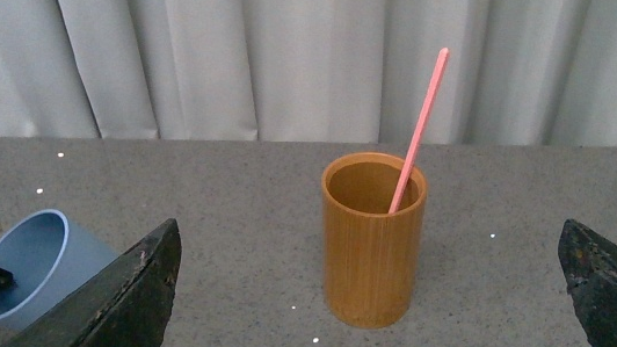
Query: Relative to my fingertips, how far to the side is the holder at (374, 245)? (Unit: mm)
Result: Around 30 millimeters right.
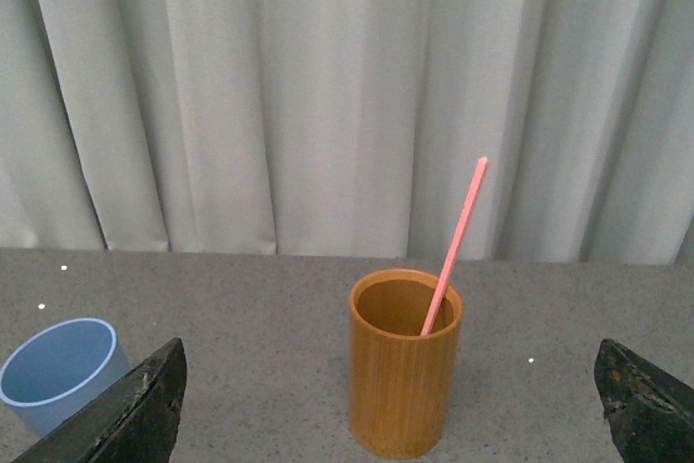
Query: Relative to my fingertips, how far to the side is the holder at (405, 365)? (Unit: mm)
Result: Around 36 millimeters right.
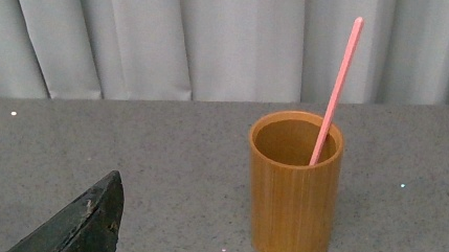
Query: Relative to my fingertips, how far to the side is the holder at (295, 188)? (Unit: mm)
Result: Around 28 millimeters right.
